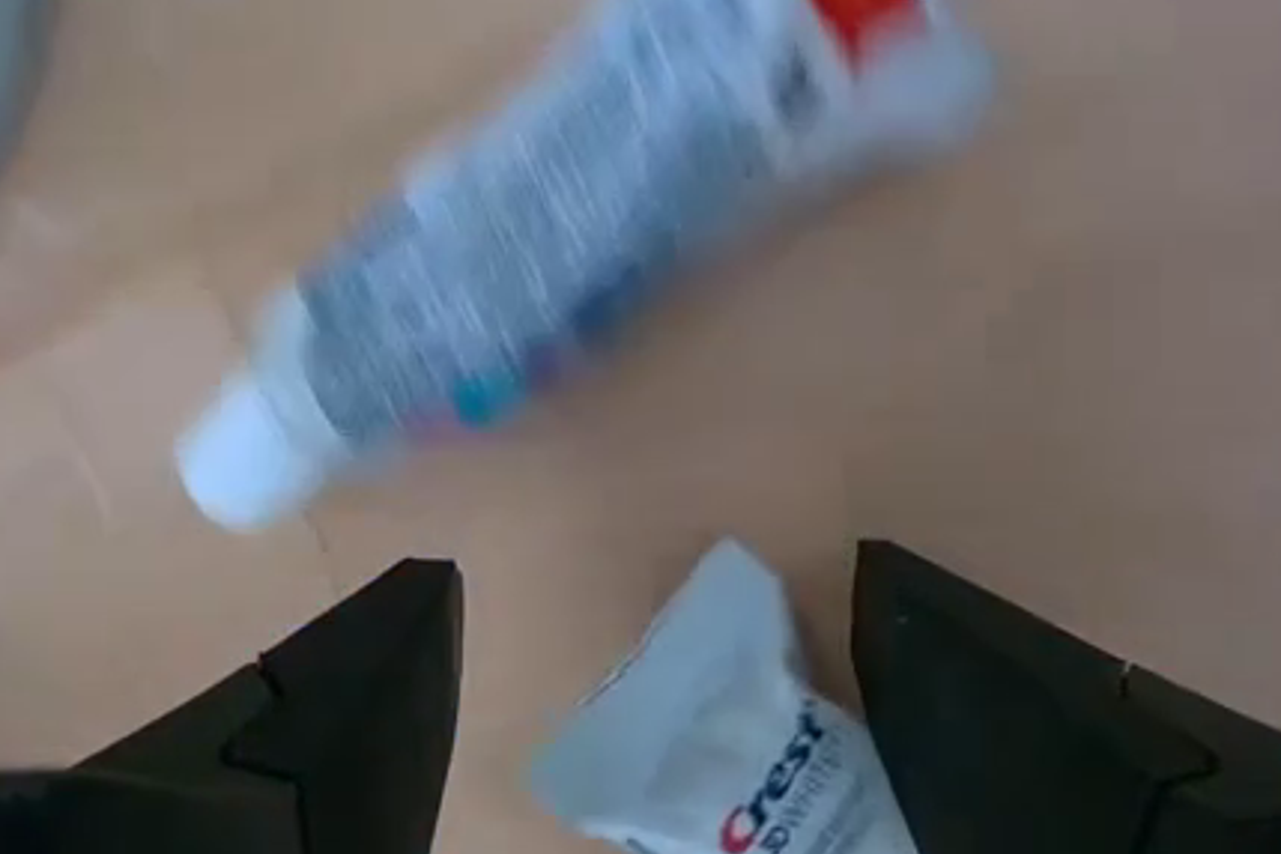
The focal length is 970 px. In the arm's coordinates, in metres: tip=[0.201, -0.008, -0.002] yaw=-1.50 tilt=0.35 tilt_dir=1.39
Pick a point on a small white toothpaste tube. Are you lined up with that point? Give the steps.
Small white toothpaste tube: pixel (750, 786)
Where the gripper would land: (680, 532)
Error right in the picture ≈ 0.014 m
Error up in the picture ≈ -0.019 m
Picture right, in the arm's axes = (cos(yaw), sin(yaw)) = (cos(-1.50), sin(-1.50)) = (0.071, -0.997)
Picture up, in the arm's axes = (-sin(yaw), cos(yaw)) = (0.997, 0.071)
Move = error right × picture right + error up × picture up = 0.014 × (0.071, -0.997) + (-0.019) × (0.997, 0.071) = (-0.018, -0.015) m
Goal = tip + move = (0.201, -0.008) + (-0.018, -0.015) = (0.183, -0.023) m
Distance to move = √((-0.018)² + (-0.015)²) = 0.023 m
Lined up (within 0.02 m)? 0.023 ≥ 0.02, so no
